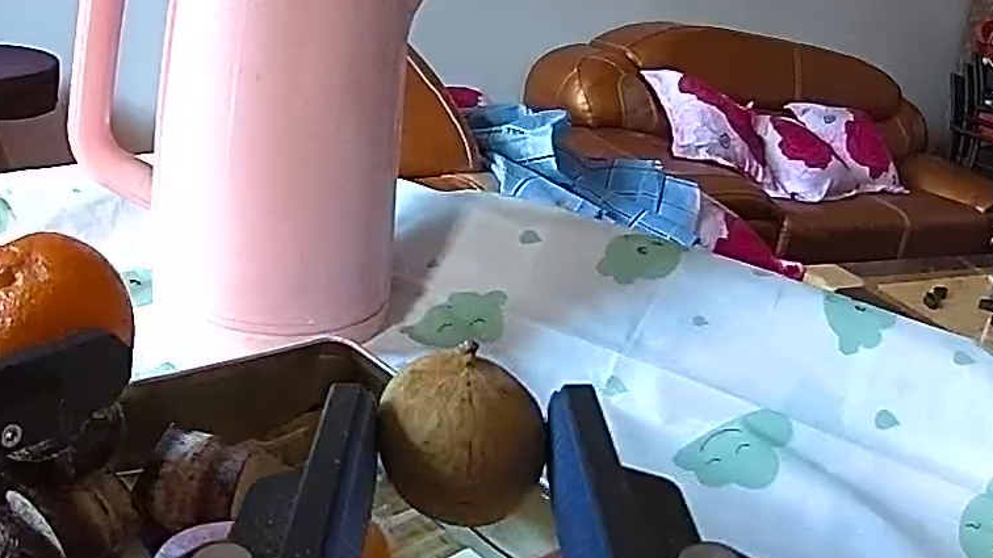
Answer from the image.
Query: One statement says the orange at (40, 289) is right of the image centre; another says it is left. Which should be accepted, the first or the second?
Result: the second
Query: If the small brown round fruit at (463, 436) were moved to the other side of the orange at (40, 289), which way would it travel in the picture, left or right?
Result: left
